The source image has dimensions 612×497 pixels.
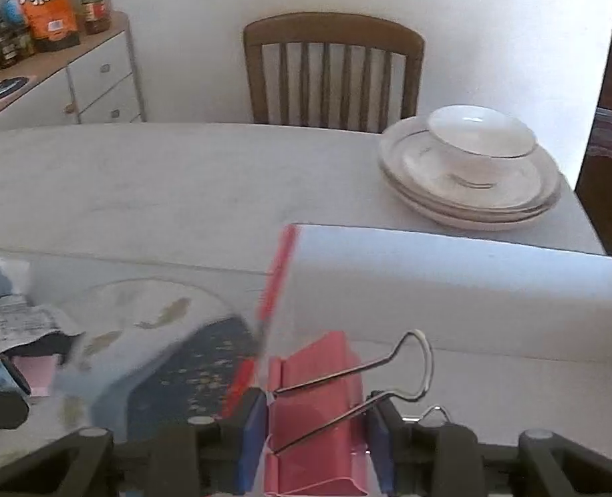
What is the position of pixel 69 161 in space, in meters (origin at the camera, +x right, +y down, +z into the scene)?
(-0.343, -0.130, 0.659)

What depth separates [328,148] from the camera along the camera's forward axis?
0.637m

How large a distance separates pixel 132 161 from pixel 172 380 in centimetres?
37.4

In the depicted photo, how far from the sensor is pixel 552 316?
1.091 ft

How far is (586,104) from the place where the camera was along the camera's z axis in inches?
45.37

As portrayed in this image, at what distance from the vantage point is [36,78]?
37.11 inches

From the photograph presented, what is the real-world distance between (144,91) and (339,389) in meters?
1.451

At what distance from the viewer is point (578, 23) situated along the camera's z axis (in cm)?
102.3

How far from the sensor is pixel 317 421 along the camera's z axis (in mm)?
134

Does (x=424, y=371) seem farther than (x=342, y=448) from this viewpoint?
Yes

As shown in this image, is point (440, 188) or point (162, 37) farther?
point (162, 37)

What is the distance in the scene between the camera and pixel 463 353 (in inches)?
14.57

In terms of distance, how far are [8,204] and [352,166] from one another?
1.503 feet

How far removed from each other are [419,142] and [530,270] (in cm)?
27.7

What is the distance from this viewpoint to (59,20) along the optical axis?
107.4 centimetres

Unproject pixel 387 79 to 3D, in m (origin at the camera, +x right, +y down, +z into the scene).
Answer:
(0.197, -0.416, 1.159)

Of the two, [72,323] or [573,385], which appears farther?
[72,323]

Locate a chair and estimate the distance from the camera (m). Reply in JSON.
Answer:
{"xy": [333, 69], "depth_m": 1.224}

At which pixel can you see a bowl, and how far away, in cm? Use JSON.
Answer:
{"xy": [470, 170], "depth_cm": 47.4}

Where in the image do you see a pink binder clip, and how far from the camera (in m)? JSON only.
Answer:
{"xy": [313, 423], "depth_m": 0.134}
